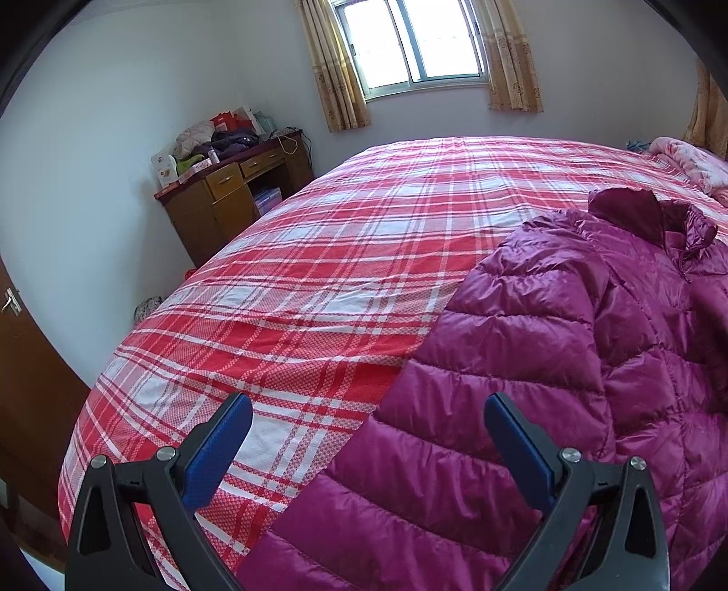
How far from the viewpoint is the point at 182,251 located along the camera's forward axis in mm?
1793

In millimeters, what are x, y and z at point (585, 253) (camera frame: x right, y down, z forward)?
(189, -52, 184)

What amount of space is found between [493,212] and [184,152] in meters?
2.035

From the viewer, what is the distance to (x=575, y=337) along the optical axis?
128 mm

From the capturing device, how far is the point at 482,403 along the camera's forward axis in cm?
14.2

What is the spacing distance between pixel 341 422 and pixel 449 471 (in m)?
0.084

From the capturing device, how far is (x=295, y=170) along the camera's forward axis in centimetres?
208.6

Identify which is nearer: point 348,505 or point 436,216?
point 348,505

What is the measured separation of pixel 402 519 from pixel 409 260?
275mm

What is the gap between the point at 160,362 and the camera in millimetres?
276

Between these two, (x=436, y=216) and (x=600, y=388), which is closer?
(x=600, y=388)

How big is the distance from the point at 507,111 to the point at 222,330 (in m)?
2.201

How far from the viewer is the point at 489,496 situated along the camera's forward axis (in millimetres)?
107

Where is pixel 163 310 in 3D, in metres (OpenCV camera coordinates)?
(-0.356, -0.004, 0.399)

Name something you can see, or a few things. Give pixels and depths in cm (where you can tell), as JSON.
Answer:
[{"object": "wooden desk", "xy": [237, 200], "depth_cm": 157.4}, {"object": "brown door", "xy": [17, 345]}, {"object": "pink blanket", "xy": [691, 167]}]

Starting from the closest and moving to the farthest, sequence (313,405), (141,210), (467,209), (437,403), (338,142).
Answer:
(437,403), (313,405), (467,209), (141,210), (338,142)

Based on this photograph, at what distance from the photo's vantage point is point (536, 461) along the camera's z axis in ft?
0.212

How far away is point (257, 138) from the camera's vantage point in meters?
1.738
